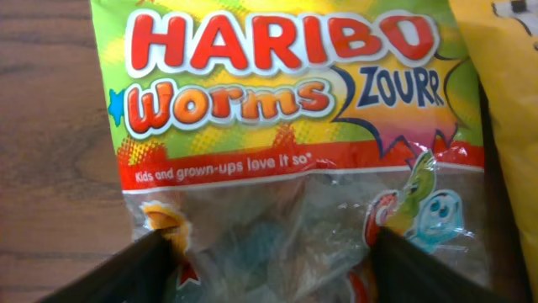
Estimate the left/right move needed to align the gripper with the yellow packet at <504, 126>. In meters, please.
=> Right 0.081 meters.
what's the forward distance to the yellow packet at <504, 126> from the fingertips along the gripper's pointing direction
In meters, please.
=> 0.015 meters.
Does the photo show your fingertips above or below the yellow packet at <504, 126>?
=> Below.
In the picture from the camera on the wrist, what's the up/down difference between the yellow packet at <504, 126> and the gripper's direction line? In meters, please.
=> Up 0.040 meters.
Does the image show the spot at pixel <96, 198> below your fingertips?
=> No.
